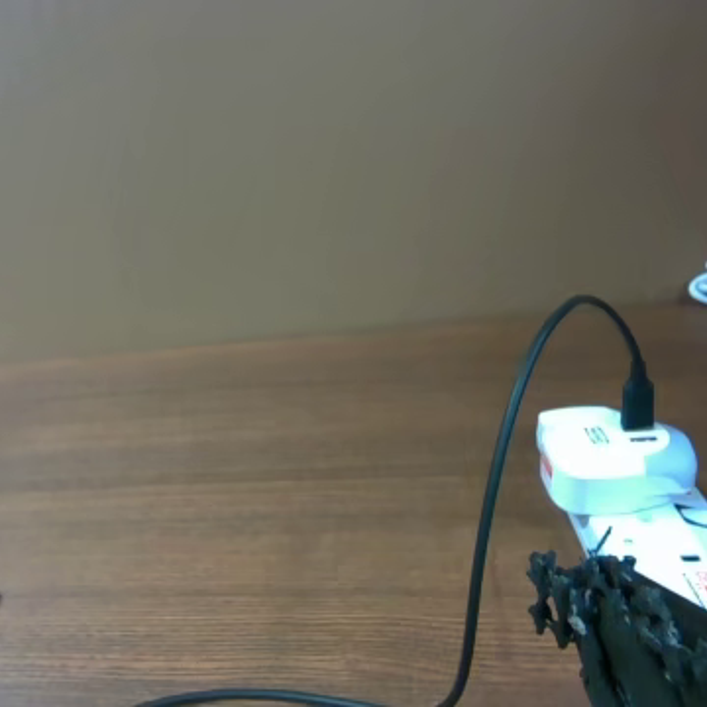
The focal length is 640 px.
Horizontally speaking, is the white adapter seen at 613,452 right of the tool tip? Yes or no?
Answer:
Yes
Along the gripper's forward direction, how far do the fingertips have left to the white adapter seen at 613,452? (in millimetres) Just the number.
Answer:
194
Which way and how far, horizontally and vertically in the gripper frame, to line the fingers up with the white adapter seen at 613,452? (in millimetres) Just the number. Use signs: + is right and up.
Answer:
[169, -104]
